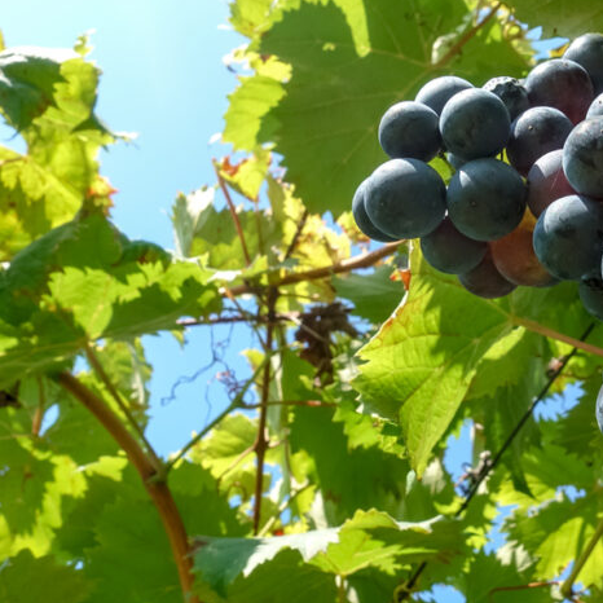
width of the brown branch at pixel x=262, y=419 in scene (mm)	3
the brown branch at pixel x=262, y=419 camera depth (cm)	44.6
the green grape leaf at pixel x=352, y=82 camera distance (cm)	40.7
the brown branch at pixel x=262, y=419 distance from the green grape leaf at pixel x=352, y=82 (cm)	14.1
